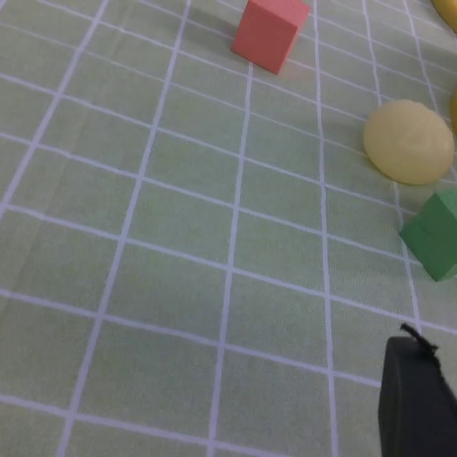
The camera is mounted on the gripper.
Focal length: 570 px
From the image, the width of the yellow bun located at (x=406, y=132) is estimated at 56mm.
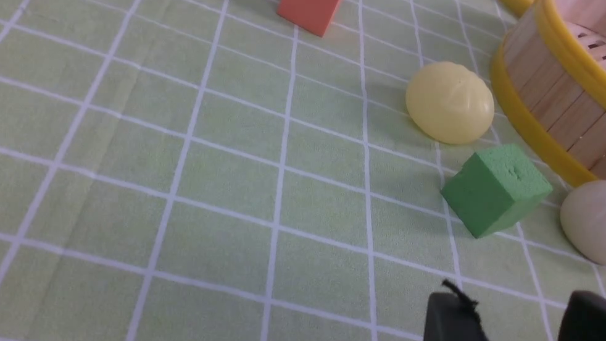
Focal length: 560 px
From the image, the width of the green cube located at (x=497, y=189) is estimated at 48mm.
